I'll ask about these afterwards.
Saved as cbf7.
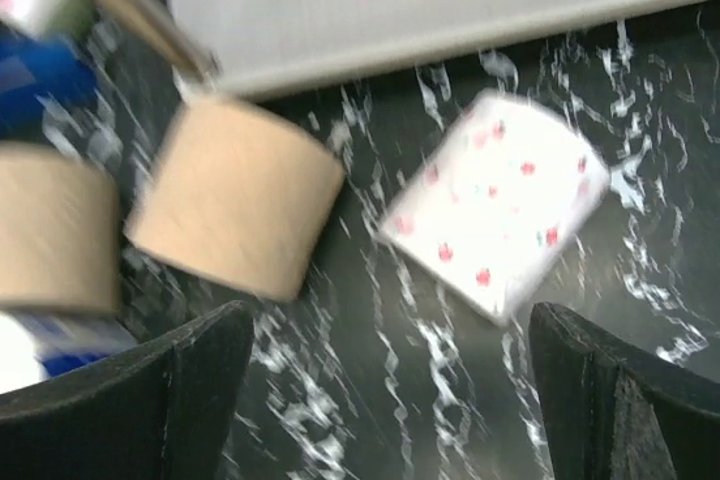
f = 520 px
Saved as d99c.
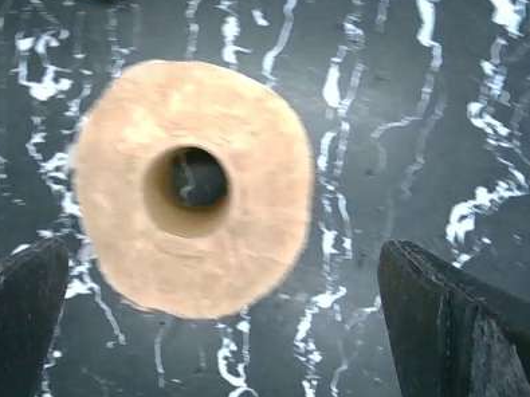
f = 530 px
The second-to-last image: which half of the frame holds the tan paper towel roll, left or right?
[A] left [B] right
[A]

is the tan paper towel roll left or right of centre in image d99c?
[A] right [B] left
[B]

